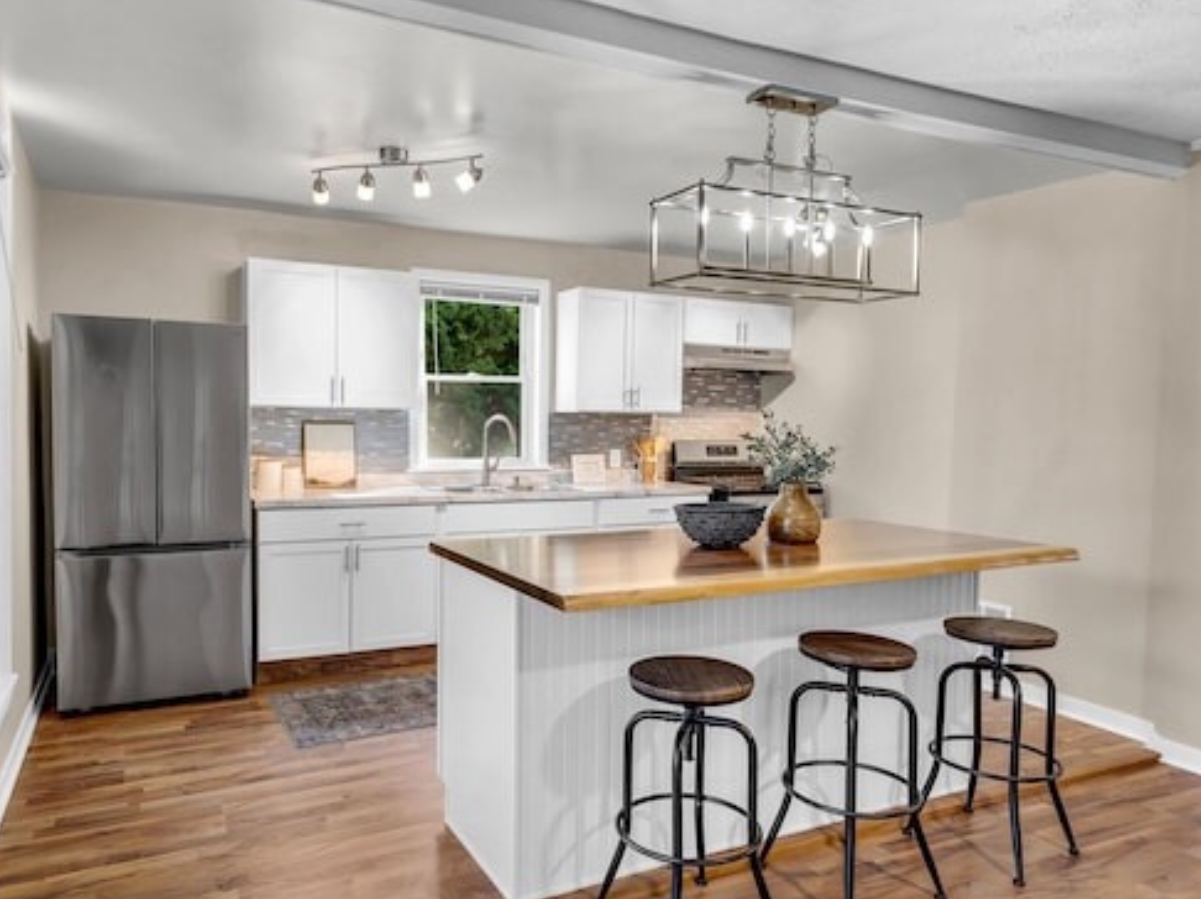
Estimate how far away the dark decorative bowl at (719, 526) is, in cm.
285.2
